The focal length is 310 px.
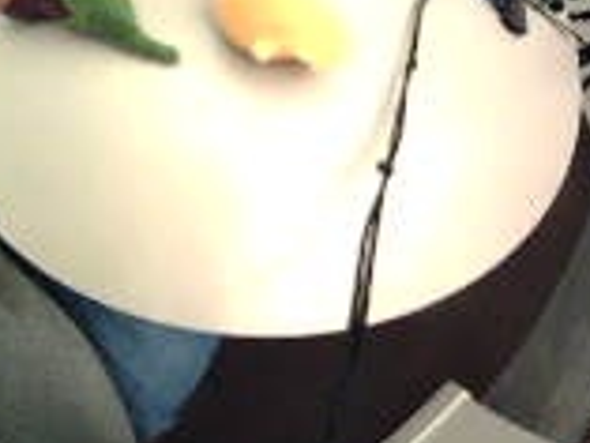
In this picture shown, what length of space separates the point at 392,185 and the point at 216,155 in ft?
0.489

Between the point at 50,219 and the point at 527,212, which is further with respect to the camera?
the point at 527,212

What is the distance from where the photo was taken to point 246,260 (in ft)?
0.753

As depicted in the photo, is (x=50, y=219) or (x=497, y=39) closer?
(x=50, y=219)

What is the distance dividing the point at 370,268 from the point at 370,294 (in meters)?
0.023

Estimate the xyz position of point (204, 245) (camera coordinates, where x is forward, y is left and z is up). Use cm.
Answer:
(22.4, 6.6, -2.0)

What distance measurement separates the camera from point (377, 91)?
0.820ft

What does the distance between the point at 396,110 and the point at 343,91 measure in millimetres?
50

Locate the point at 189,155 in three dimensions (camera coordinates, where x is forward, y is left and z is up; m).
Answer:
(0.221, 0.080, 0.047)

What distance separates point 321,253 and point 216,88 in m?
0.153

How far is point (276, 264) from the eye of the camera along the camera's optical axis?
0.764 feet

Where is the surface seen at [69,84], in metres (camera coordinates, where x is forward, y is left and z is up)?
(0.201, 0.198, 0.104)

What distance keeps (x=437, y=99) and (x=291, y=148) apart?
0.540ft

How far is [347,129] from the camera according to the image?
0.241m

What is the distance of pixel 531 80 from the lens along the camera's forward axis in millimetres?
310

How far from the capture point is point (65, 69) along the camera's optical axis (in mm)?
199

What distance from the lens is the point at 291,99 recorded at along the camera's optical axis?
0.758 feet

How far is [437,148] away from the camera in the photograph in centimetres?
27.0

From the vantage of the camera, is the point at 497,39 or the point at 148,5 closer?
the point at 148,5

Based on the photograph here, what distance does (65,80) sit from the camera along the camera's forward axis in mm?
200

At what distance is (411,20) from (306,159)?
20.0 cm
